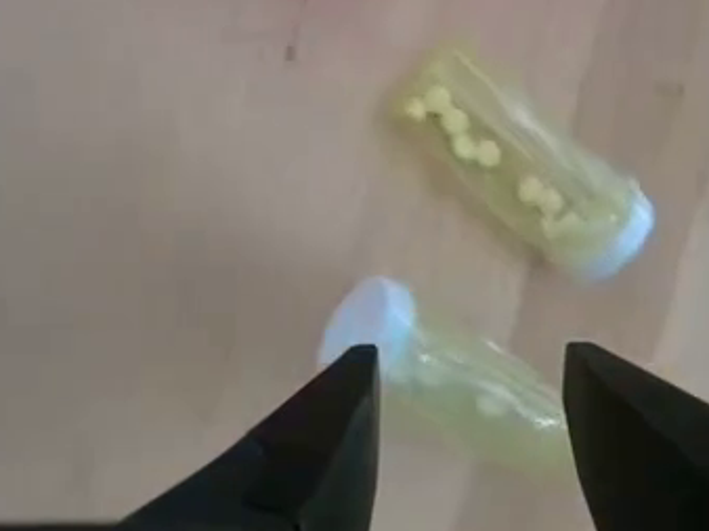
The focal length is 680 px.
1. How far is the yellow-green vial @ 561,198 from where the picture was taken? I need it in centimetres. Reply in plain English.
It's about 15.6 centimeters away.
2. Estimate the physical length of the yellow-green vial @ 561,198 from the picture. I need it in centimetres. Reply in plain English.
I'd guess 6.5 centimeters.
